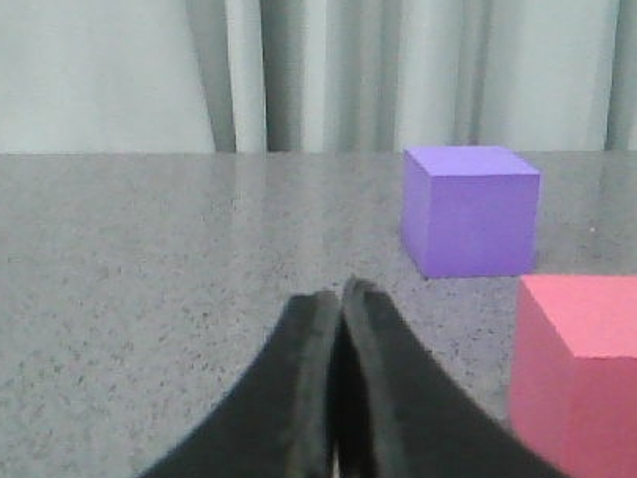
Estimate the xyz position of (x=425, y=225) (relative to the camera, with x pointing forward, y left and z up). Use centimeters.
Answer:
(41.7, -5.8, 0.7)

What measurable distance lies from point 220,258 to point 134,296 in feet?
0.203

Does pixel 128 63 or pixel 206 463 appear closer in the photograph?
pixel 206 463

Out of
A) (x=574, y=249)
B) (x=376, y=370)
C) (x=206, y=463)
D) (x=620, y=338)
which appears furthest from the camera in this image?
(x=574, y=249)

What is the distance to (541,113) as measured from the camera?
686 mm

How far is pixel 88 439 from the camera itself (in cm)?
28.9

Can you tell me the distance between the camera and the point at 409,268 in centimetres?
43.3

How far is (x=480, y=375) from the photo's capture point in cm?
33.2

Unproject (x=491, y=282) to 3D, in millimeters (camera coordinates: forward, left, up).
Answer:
(419, -94, -23)

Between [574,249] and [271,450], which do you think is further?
[574,249]

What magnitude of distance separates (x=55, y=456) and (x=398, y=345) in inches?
8.42

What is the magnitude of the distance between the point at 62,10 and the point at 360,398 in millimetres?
591

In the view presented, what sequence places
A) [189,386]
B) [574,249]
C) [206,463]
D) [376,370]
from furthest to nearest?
[574,249], [189,386], [376,370], [206,463]

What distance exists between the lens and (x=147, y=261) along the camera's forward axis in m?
0.438

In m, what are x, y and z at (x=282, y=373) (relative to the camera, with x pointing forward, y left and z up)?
(0.094, 0.004, -0.016)

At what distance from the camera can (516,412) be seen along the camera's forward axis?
0.293m

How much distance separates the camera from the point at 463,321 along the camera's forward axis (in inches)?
14.82

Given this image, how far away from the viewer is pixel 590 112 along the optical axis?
0.678 m

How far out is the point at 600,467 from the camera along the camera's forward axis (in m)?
0.245

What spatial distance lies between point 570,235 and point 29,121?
1.439ft

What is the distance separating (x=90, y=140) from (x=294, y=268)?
300 millimetres

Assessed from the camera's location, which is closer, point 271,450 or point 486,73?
point 271,450

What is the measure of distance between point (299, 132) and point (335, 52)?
0.079 metres
